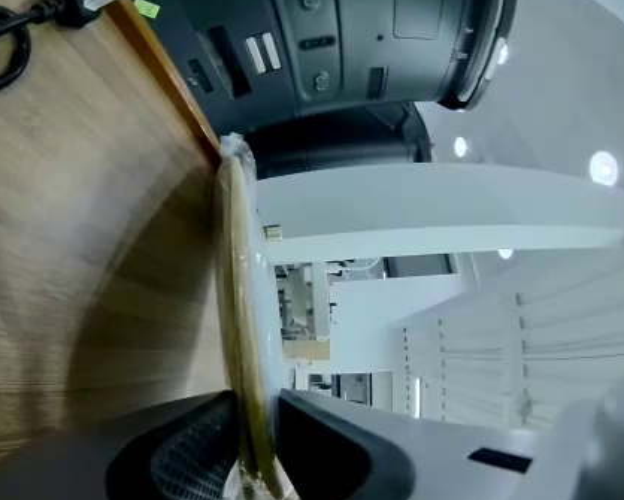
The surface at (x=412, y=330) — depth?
3837 millimeters
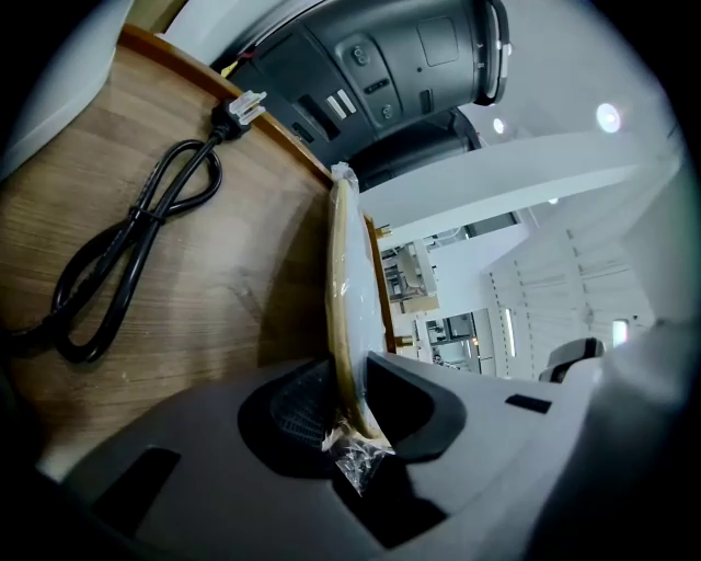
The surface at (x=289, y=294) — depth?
125 millimeters
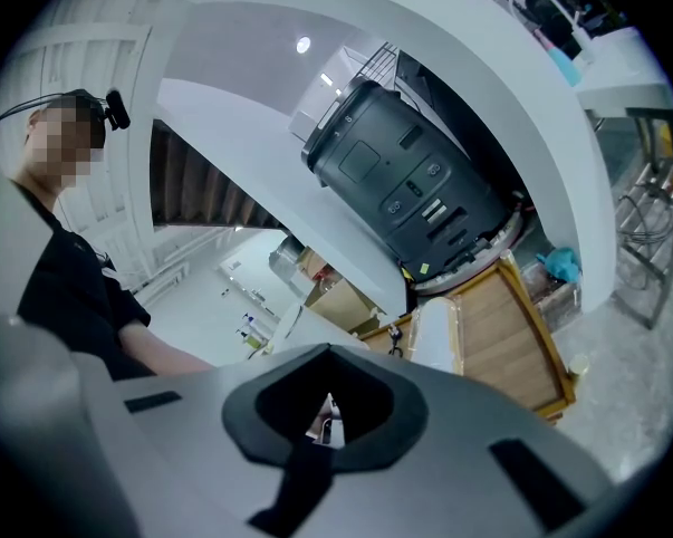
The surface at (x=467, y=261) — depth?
665 millimeters
